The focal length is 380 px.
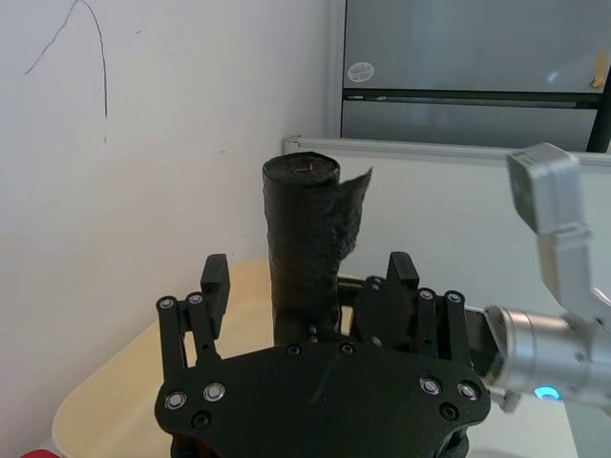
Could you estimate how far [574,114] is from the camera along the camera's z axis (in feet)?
2.975

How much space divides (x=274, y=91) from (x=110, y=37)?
1.306 feet

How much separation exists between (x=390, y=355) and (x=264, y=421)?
0.041 m

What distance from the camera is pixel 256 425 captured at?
0.299 ft

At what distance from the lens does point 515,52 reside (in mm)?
898

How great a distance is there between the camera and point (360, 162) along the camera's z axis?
0.787 m

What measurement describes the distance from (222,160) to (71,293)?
0.313 m

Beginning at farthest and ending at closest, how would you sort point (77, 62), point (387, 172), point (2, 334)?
point (387, 172), point (77, 62), point (2, 334)

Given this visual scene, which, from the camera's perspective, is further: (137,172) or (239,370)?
(137,172)

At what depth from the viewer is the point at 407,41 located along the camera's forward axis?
962 mm

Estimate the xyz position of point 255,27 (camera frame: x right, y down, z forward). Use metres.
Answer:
(-0.089, -0.361, 0.654)

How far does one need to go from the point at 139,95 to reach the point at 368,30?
2.450 ft

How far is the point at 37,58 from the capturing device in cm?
33.1

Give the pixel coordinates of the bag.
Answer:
(304, 239)

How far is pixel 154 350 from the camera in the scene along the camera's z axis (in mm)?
426

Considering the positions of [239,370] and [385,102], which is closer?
[239,370]

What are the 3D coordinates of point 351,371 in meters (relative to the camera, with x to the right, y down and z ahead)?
(0.013, 0.039, 0.105)

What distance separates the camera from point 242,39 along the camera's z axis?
0.622m
